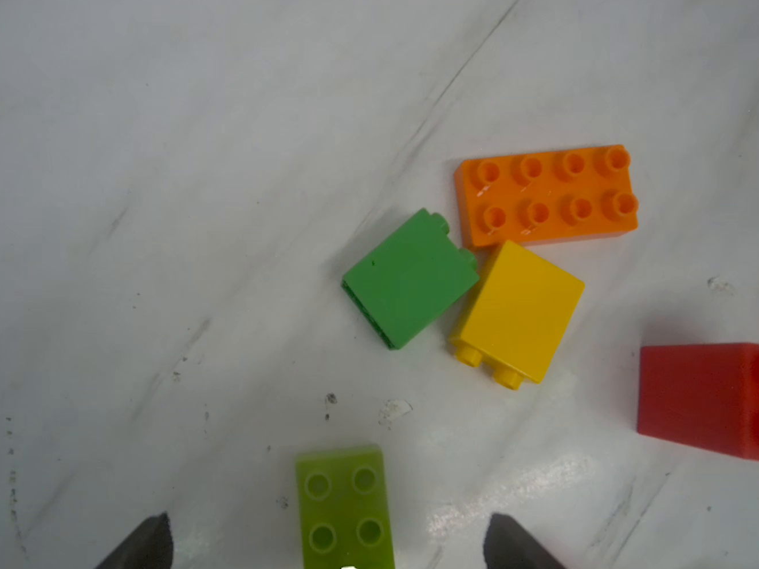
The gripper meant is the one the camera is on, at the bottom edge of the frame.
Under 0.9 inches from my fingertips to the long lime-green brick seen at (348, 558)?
No.
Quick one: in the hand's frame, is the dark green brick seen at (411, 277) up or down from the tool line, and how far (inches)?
1.6 inches up.
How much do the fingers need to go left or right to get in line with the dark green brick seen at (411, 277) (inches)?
1.1 inches to the right.
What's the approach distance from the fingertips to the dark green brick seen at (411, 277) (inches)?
Roughly 2.5 inches.
